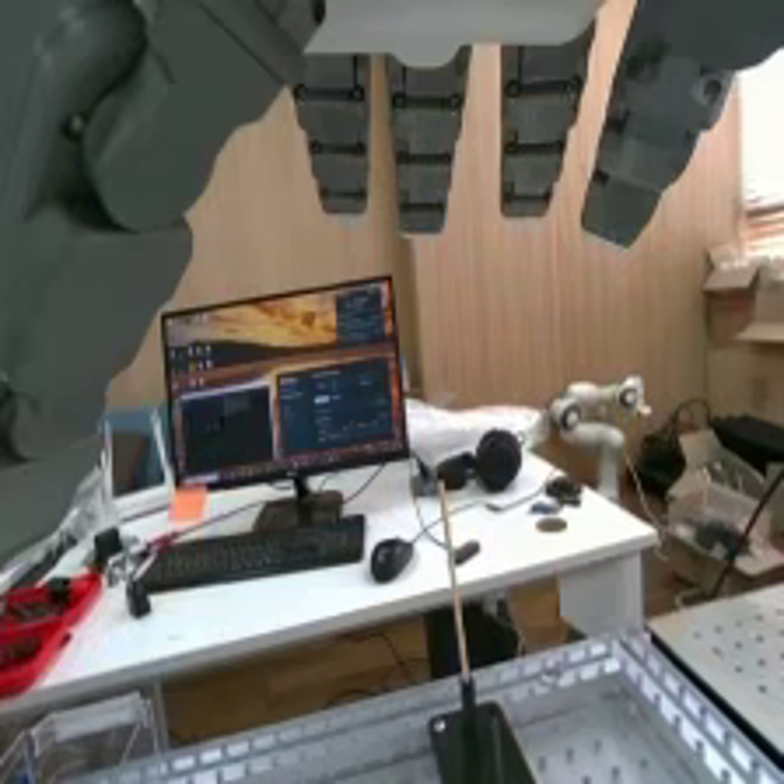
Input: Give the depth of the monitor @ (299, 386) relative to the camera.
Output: 110.5 centimetres
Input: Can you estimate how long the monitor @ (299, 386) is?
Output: 52.8 centimetres
